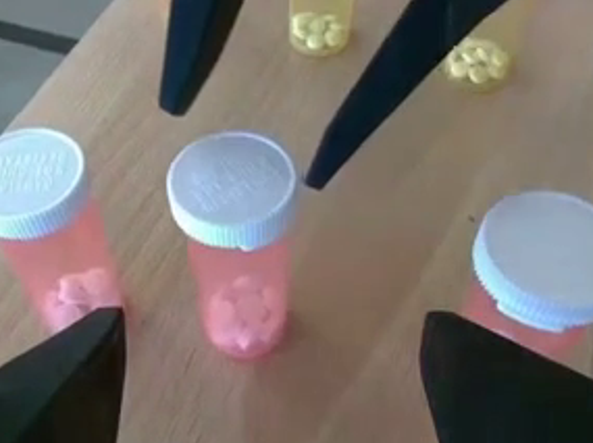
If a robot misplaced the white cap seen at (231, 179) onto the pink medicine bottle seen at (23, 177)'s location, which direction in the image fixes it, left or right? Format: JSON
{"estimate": "right"}
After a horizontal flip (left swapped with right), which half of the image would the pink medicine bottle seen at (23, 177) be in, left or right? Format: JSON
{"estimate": "right"}
